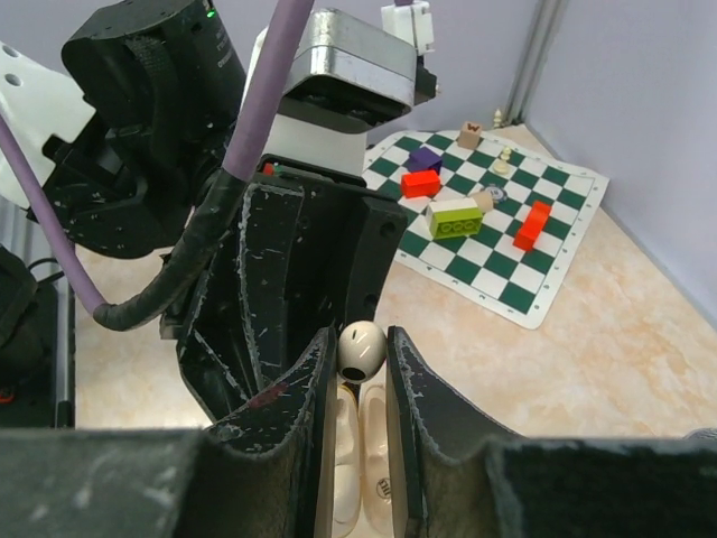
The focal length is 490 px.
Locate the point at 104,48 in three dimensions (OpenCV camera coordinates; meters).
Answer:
(-0.108, -0.093, 0.209)

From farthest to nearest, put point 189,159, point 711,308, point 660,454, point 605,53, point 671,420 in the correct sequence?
point 605,53
point 711,308
point 671,420
point 189,159
point 660,454

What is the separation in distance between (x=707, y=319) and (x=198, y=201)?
622 mm

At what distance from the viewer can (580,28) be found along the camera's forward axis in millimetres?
706

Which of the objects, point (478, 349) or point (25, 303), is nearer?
point (25, 303)

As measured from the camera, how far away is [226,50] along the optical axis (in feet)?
0.750

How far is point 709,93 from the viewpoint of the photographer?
1.799 ft

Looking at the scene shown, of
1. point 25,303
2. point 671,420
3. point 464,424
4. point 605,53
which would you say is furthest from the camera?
point 605,53

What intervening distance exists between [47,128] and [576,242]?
0.606m

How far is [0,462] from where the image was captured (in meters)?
0.033

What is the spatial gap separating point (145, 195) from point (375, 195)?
13.1 centimetres

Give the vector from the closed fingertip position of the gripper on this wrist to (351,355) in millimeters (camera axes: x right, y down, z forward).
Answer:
(-4, 3, -12)

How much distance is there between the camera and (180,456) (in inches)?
1.29

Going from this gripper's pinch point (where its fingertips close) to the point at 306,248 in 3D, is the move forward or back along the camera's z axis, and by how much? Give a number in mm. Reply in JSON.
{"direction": "forward", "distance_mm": 59}

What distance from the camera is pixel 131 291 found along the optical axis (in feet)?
1.841

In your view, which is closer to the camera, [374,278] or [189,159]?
[374,278]

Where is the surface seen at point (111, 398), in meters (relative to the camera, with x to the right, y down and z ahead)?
(-0.241, 0.127, 0.480)

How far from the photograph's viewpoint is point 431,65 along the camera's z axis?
0.761m

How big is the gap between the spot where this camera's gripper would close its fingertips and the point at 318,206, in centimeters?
7.0

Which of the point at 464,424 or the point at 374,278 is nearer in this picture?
the point at 464,424

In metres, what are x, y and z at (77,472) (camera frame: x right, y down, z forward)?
(-0.019, 0.013, 0.032)

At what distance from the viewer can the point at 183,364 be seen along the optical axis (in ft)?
0.700

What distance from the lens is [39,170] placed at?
0.248 metres

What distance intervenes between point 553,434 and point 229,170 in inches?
18.29

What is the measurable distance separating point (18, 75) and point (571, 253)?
23.70 inches

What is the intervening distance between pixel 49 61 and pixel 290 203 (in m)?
0.571

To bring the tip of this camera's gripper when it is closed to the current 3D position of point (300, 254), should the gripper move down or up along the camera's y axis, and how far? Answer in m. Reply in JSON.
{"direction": "up", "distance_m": 0.027}
